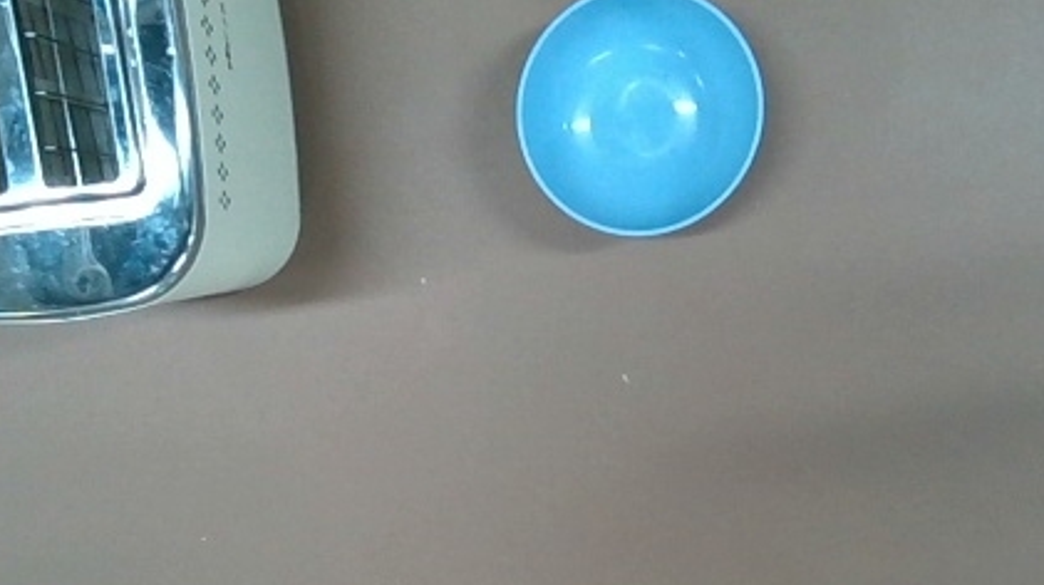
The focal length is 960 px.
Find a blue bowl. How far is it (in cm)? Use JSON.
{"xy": [641, 97], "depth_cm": 55.6}
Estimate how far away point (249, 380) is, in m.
0.613
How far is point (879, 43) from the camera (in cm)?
56.1
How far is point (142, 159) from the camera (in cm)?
42.8
